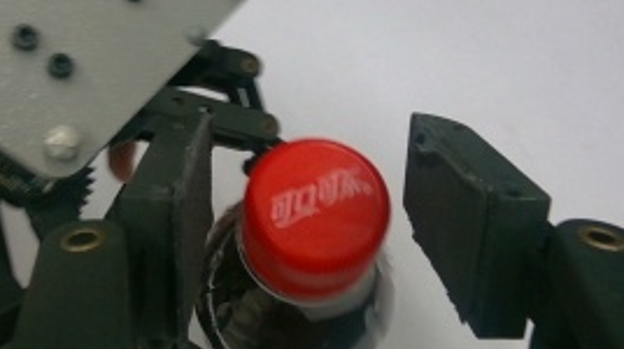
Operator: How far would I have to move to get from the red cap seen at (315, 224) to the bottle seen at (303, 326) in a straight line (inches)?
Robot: roughly 2.1 inches
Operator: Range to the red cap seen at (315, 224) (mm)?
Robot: The depth is 87 millimetres.
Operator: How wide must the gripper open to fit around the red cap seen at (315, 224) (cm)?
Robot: I'd estimate 2.5 centimetres.
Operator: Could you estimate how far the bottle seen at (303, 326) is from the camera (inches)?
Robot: Estimated at 5.0 inches.
